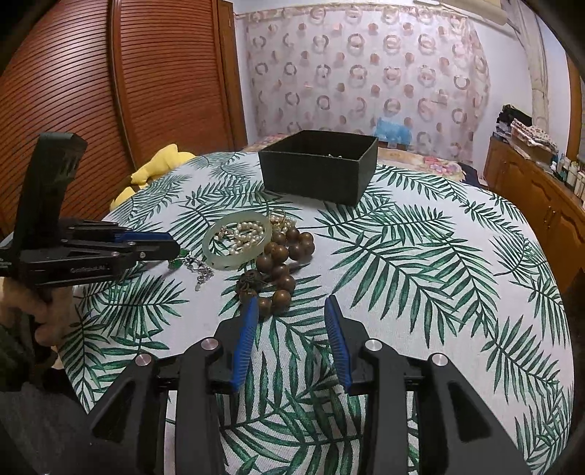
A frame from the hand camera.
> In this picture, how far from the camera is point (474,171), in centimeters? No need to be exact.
100 cm
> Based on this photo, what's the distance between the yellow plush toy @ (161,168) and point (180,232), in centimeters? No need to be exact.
57 cm
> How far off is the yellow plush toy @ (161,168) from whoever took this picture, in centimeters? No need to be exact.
64 cm
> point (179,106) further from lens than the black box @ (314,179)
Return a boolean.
true
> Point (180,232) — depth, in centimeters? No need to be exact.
24 cm
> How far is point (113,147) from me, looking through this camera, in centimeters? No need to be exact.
68 cm
